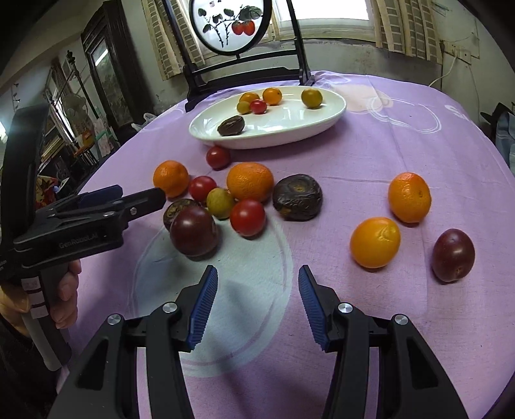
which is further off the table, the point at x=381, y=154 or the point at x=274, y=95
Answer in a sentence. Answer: The point at x=274, y=95 is higher.
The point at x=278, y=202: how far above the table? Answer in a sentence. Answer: It's 2 centimetres up.
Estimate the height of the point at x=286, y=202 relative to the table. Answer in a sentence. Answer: Its height is 2 centimetres.
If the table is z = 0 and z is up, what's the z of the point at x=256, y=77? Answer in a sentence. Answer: Its height is 4 centimetres.
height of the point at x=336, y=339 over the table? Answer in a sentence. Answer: Its height is 5 centimetres.
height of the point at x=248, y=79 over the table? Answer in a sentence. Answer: It's 4 centimetres up.
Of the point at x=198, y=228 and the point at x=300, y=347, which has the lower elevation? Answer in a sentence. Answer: It's the point at x=300, y=347.
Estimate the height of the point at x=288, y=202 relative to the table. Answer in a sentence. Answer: It's 2 centimetres up.
